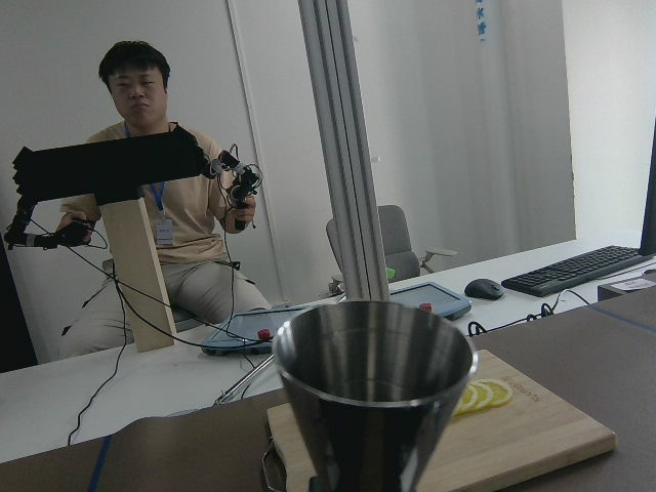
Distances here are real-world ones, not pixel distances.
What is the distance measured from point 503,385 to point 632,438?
14.3 cm

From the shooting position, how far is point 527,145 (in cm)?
250.8

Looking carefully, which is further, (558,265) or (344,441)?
(558,265)

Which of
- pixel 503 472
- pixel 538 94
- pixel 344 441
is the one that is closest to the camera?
pixel 344 441

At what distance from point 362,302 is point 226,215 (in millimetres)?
1588

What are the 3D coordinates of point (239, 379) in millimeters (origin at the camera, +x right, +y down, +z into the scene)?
(-188, 277, 1008)

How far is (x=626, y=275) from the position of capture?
123.6 cm

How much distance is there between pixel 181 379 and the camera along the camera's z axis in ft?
3.442

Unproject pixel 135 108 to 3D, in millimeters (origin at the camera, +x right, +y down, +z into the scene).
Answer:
(-648, -473, 1603)

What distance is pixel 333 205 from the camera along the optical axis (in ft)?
2.219

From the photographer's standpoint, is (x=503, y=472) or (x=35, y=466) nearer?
(x=503, y=472)

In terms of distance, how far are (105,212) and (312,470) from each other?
3.029 ft

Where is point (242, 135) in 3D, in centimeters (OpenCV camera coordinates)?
(-45.5, -59.8, 252.2)

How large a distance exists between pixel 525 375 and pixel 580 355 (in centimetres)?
12.3

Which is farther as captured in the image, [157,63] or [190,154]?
[157,63]

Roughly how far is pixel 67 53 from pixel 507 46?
86.23 inches

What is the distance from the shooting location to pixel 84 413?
0.964m

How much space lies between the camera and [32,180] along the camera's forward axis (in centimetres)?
112.3

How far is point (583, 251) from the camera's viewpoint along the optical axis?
59.62 inches

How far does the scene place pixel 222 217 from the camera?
5.868 feet

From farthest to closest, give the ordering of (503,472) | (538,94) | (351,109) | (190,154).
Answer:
(538,94) → (190,154) → (351,109) → (503,472)

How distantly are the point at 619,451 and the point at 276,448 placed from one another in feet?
1.192

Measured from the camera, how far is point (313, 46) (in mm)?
632
